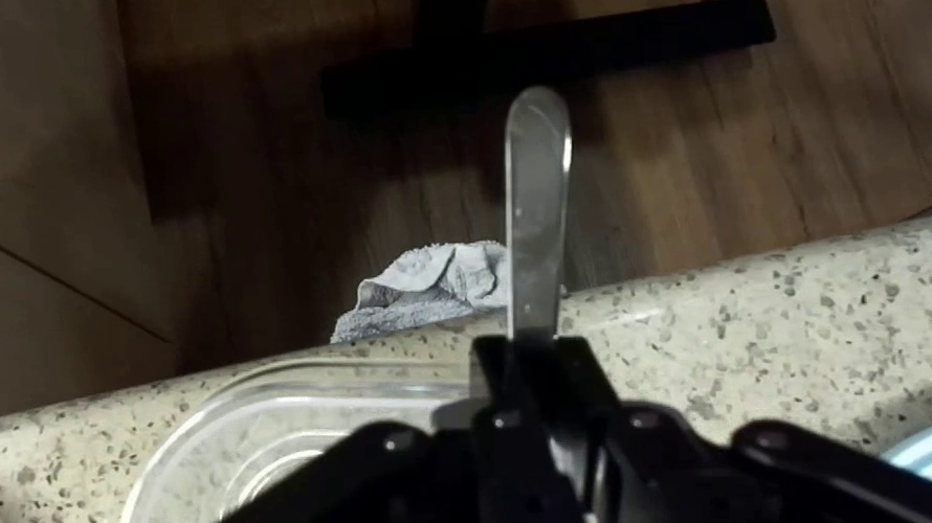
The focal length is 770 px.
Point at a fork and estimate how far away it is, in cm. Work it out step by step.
Pixel: (537, 213)
Opposite edges: (538, 87), (538, 336)
Apparent size = 336 - 87 = 249 px
Actual size ≈ 5.0 cm
Depth = focal length · actual size / apparent size = 770 · 5.0 / 249 = 15.5 cm
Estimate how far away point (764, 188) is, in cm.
114.7
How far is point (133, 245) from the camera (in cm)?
94.0
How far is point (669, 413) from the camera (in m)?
0.131
